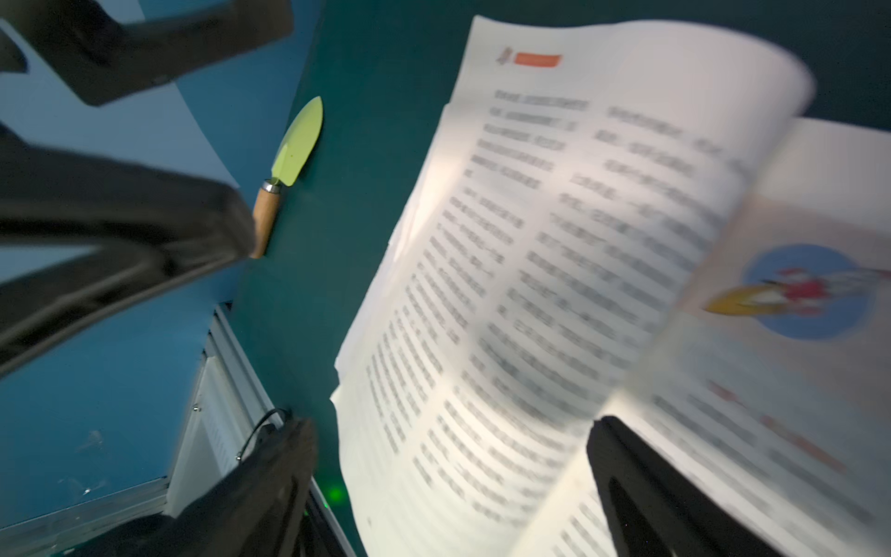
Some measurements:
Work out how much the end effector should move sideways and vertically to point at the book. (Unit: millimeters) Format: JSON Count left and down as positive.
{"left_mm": -80, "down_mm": -30}
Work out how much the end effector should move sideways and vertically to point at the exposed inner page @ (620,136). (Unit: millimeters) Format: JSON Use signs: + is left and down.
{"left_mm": -75, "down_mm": -75}
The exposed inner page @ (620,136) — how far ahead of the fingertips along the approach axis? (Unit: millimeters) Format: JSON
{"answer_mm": 83}
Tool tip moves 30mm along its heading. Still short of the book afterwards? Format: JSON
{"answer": true}
